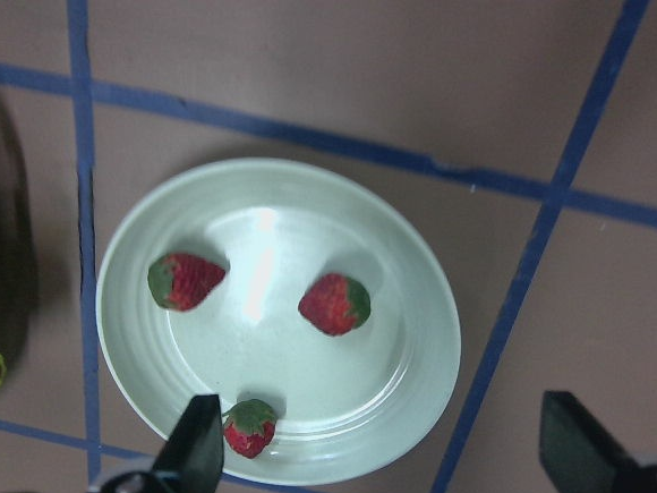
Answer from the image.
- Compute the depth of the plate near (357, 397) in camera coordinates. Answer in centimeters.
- 31.7 cm.
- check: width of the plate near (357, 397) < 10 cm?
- no
